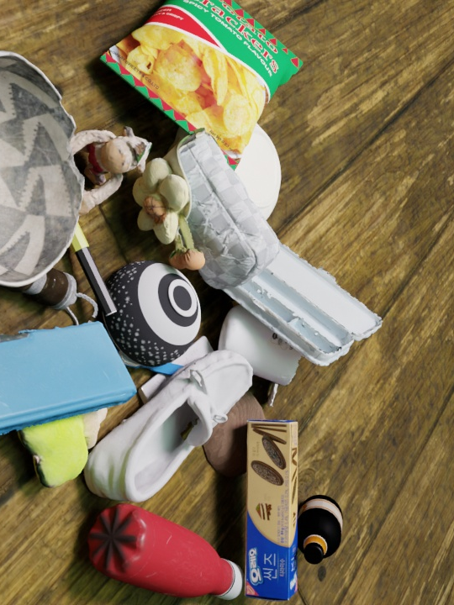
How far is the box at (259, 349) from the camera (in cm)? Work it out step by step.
Edges: (222, 325), (291, 381)
Real span across the view ≈ 11.4 cm
Span in the image = sqrt((291 - 222)^2 + (381 - 325)^2) = 89 px
Focal length ≈ 770 px
Distance = focal length * real span / span in the image = 770 * 11.4 / 89 = 98.6 cm
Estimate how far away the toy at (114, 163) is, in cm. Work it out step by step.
Edges: (85, 130), (85, 214)
Real span across the view ≈ 8.8 cm
Span in the image = 214 - 130 = 84 px
Distance = focal length * real span / span in the image = 770 * 8.8 / 84 = 80.7 cm
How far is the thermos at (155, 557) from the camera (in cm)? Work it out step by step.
Edges: (89, 529), (242, 582)
Real span across the view ≈ 17.6 cm
Span in the image = sqrt((242 - 89)^2 + (582 - 529)^2) = 162 px
Distance = focal length * real span / span in the image = 770 * 17.6 / 162 = 83.7 cm
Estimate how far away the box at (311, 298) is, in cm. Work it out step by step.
Edges: (224, 290), (380, 326)
Real span across the view ≈ 20.4 cm
Span in the image = sqrt((380 - 224)^2 + (326 - 290)^2) = 160 px
Distance = focal length * real span / span in the image = 770 * 20.4 / 160 = 98.2 cm
